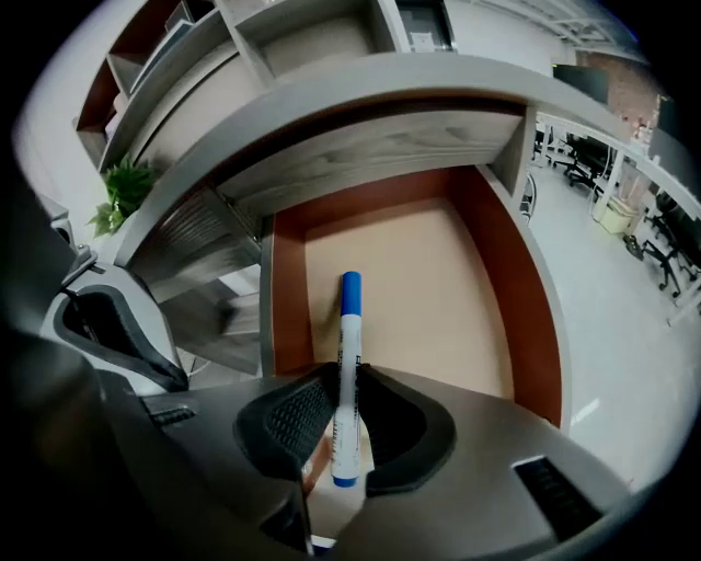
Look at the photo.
[INFO] the drawer at pixel [438, 275] distance from viewpoint (centimetres): 13.8
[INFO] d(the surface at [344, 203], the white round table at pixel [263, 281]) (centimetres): not visible
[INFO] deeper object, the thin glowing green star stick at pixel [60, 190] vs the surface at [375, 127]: not in view
